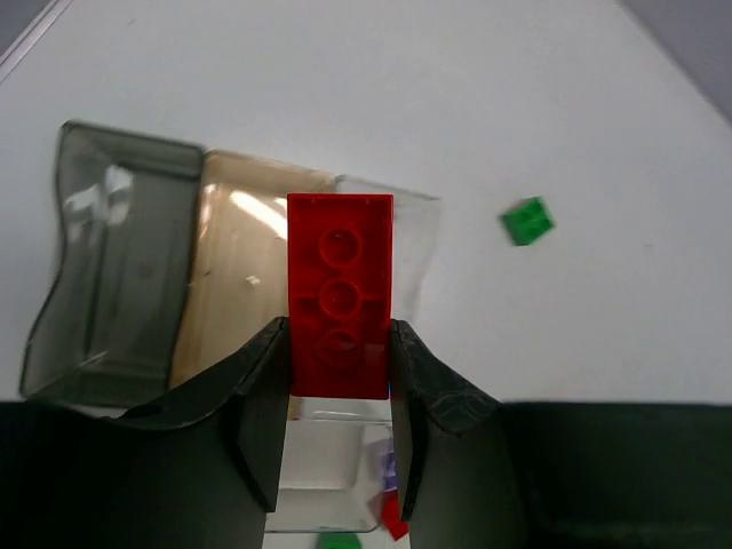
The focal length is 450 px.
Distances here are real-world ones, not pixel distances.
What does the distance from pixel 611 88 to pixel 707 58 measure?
0.303ft

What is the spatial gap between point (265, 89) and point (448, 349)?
25.8 cm

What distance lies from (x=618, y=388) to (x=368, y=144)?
1.106 feet

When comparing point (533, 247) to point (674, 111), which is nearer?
point (533, 247)

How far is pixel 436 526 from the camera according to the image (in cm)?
7.2

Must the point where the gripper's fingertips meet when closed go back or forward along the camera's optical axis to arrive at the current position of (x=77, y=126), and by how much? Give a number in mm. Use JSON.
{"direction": "forward", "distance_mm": 103}

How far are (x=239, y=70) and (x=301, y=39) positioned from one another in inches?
2.17

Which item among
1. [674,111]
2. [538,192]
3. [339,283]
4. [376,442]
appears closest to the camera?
[339,283]

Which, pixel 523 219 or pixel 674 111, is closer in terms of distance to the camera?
pixel 523 219

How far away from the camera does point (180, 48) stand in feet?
1.064

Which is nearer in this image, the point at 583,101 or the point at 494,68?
the point at 494,68

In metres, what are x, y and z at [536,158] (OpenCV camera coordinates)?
(0.163, -0.110, 0.406)

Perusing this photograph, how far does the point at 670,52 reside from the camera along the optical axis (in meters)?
0.436

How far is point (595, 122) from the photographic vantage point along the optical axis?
0.422 metres

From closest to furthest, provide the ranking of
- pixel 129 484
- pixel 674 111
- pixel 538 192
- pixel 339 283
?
pixel 129 484
pixel 339 283
pixel 538 192
pixel 674 111

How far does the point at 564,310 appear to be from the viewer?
41.8cm

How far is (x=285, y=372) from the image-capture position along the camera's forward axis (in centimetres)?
12.8

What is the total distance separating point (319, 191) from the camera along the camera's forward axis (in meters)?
0.308

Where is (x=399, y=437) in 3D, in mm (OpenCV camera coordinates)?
(10, 38, 108)

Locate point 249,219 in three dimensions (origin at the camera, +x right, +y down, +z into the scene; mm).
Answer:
(-82, -45, 341)

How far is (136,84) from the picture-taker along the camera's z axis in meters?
0.318

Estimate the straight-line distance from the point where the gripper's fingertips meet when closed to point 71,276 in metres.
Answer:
0.226

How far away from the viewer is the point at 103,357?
314mm

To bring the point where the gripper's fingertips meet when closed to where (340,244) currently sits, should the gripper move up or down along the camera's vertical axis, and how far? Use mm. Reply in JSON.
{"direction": "up", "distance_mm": 27}

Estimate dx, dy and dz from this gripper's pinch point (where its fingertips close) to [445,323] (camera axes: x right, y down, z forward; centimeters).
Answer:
(8.1, 2.1, 23.7)

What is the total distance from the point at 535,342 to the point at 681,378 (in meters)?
0.183

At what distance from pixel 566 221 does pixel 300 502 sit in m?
0.340
